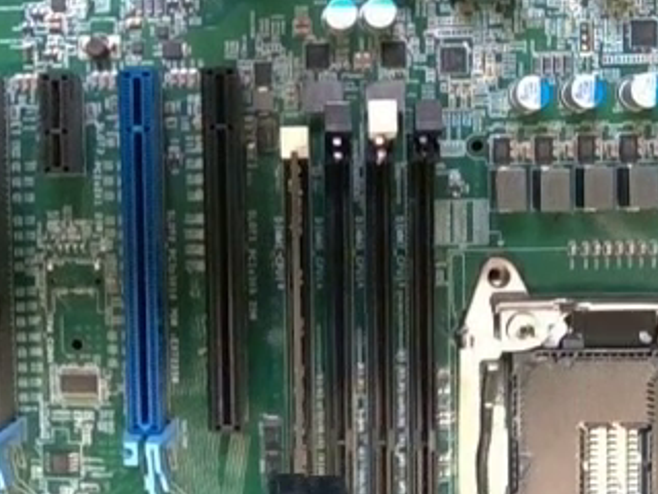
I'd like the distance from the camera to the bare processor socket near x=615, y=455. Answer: around 21.4 cm
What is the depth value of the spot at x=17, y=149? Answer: around 20.3 cm
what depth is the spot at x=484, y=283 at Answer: around 20.7 cm
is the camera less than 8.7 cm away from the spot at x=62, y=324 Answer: no
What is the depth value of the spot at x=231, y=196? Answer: around 19.7 cm
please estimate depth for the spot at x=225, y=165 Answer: around 19.8 cm
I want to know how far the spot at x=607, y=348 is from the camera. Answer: around 21.1 cm
